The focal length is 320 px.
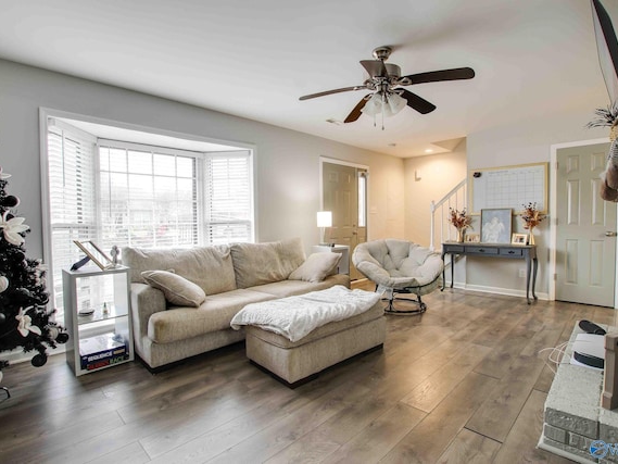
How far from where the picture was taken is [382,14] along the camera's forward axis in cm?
207

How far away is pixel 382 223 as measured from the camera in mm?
6476

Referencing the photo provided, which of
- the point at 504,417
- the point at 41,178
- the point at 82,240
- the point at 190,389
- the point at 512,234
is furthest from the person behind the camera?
the point at 512,234

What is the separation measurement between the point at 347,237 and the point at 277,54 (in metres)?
3.63

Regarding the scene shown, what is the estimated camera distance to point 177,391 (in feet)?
7.12

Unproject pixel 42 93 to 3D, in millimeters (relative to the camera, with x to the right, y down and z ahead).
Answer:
(-2255, -1168, 2730)

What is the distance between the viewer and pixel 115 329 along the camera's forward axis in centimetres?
283

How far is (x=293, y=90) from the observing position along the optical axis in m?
3.28

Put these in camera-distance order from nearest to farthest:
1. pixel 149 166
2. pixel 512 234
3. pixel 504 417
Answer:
pixel 504 417
pixel 149 166
pixel 512 234

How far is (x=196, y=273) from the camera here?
3.18m

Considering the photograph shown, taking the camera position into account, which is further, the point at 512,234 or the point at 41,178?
the point at 512,234

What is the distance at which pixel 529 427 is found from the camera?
1.76 m

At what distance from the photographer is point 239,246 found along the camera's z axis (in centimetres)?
372

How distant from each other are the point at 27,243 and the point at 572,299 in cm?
608

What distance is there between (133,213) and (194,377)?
217cm

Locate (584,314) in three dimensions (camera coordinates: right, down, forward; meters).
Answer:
(3.21, 0.96, 3.76)

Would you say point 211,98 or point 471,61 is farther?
point 211,98

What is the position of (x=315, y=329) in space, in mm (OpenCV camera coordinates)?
(45, 687, 2268)

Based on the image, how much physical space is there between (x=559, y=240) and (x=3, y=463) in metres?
5.67

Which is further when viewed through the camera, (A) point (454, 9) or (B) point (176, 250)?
(B) point (176, 250)

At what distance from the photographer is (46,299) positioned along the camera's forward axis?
228cm

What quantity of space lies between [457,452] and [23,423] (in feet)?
7.81

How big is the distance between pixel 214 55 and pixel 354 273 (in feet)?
13.3
